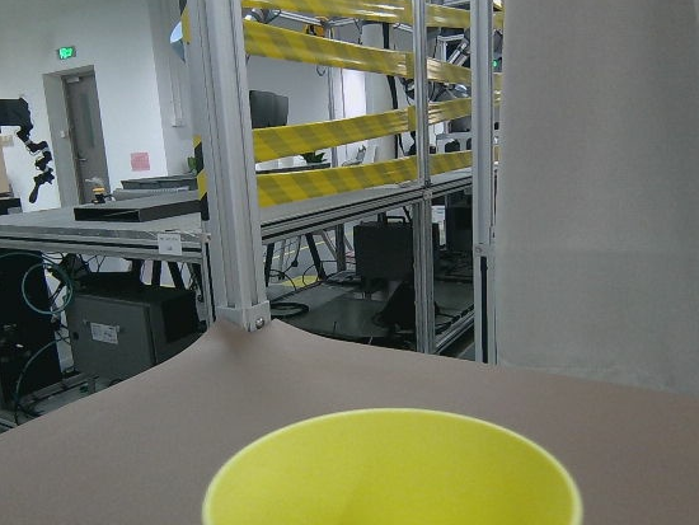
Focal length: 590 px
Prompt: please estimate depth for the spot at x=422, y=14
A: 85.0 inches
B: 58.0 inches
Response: A

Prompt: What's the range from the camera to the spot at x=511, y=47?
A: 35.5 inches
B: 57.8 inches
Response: A

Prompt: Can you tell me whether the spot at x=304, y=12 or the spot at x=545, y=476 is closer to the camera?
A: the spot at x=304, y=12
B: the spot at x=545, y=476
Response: B

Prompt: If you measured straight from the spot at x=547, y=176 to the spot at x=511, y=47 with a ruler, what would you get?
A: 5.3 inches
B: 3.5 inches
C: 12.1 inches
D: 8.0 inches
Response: D

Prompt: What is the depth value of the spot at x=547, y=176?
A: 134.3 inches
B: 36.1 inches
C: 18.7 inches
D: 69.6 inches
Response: B

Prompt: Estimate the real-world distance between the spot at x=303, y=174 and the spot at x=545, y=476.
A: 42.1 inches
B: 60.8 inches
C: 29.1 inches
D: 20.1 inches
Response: B

